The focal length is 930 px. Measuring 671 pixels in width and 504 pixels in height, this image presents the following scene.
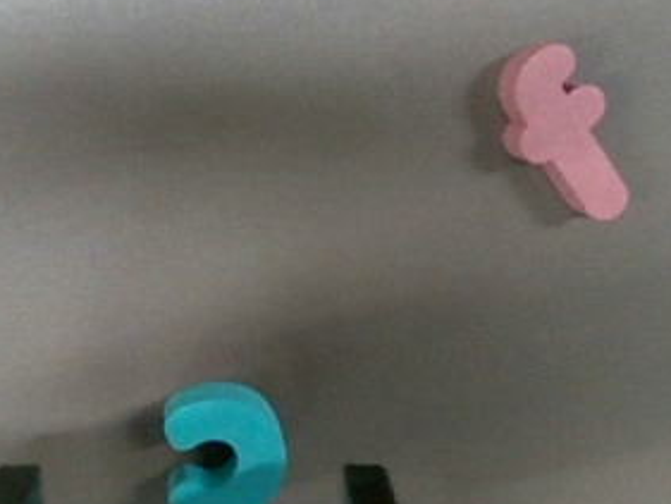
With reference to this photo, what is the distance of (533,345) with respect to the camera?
0.590 ft

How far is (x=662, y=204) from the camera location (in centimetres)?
17.7

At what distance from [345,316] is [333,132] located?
0.034 metres

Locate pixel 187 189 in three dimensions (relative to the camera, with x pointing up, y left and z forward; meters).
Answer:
(0.011, 0.026, 0.157)

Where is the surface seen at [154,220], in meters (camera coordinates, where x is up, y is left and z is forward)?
(0.005, 0.031, 0.157)

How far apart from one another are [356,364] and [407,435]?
0.018m

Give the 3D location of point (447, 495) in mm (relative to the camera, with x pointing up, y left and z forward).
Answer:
(-46, -21, 185)

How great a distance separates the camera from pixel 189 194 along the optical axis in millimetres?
157

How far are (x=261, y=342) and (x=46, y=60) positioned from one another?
0.062 meters

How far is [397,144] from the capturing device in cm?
16.3

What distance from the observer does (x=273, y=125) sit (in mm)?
157

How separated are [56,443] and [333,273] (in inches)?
2.28

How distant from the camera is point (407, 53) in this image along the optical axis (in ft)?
0.522

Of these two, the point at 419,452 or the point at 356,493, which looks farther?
the point at 419,452

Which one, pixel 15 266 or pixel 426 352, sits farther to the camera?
pixel 426 352

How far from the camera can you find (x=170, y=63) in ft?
0.494

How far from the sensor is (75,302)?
0.519ft

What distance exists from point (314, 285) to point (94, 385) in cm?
4.3

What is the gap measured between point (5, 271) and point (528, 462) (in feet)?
0.345

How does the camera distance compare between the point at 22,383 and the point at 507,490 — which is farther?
the point at 507,490

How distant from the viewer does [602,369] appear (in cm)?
18.4
